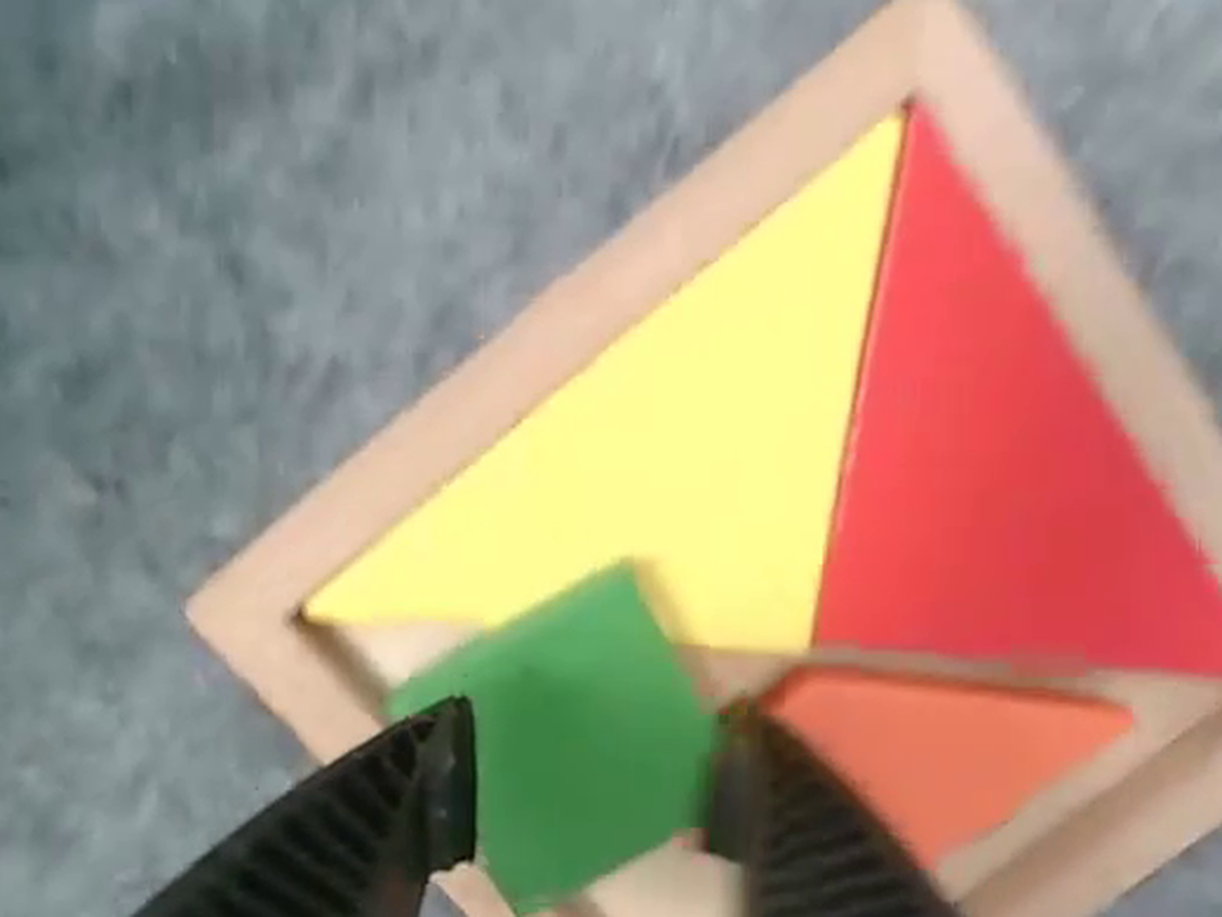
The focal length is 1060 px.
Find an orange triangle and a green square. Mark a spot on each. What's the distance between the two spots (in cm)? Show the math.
Orange triangle: pixel (945, 741), depth ≈ 14.7 cm
Green square: pixel (569, 732), depth ≈ 13.8 cm
Difference across the image ≈ 5.2 cm
Depth difference = 14.7 − 13.8 = 0.9 cm
Total distance = √(difference across the image² + depth difference²) = √(5.2² + 0.9²) = 5.3 cm
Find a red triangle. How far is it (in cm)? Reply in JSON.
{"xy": [1004, 471], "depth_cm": 13.8}
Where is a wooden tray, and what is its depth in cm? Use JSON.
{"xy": [546, 363], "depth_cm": 13.2}
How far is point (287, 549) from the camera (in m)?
0.135
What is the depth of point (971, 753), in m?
0.148
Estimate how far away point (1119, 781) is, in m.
0.160
